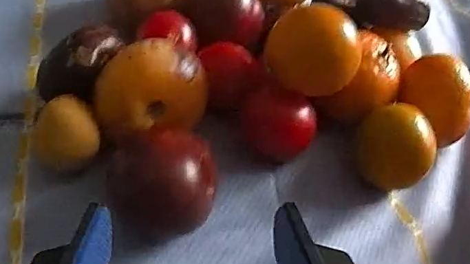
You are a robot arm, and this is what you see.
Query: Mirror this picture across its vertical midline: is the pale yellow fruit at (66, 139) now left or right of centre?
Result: right
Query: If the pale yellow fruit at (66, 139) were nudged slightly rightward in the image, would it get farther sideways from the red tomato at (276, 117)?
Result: no
